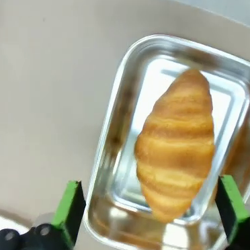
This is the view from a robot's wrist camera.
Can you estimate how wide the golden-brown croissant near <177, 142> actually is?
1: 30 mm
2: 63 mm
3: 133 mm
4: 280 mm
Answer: 2
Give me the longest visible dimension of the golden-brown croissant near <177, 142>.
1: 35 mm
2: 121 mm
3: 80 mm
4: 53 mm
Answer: 2
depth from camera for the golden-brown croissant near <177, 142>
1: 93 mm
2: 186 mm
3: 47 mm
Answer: 2
